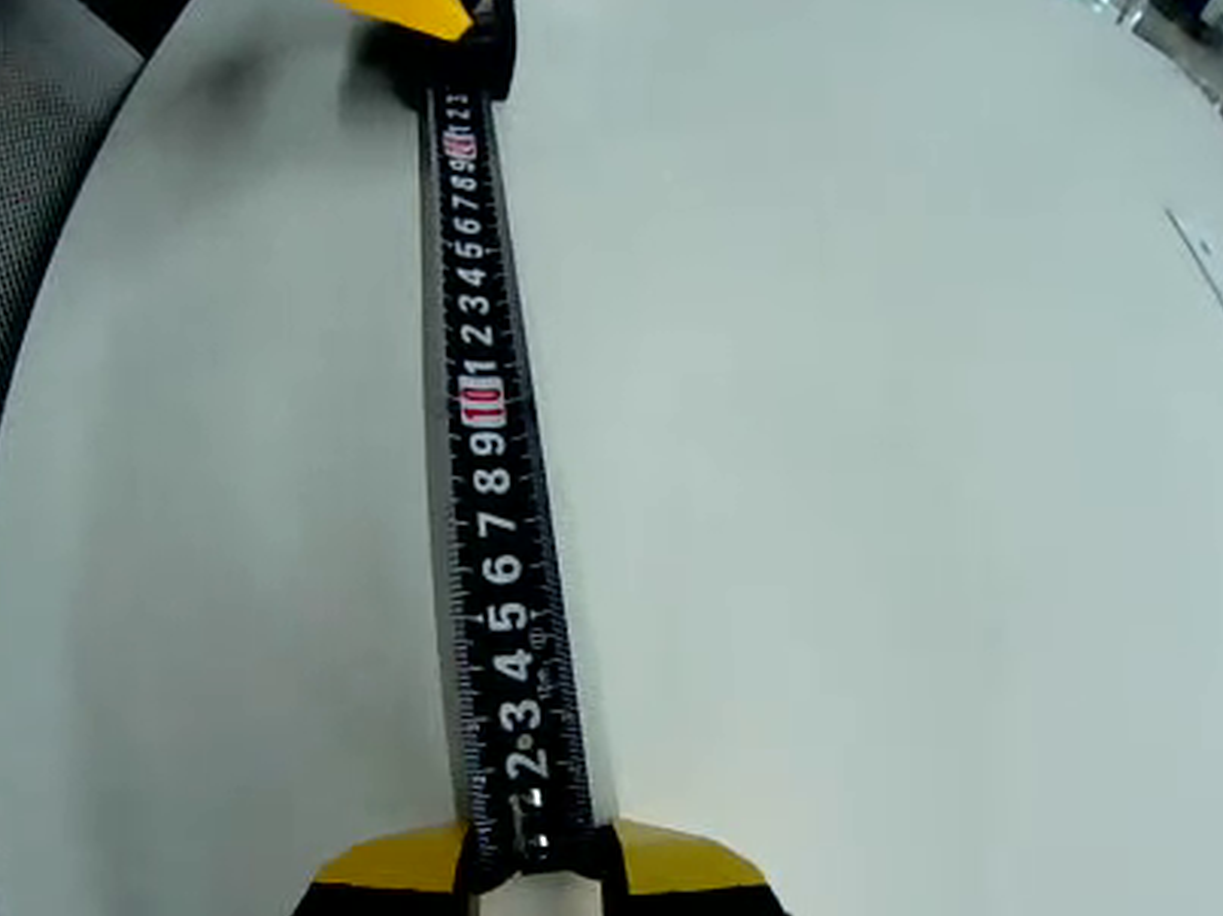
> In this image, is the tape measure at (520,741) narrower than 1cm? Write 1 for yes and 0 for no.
0
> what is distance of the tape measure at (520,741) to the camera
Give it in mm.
113mm
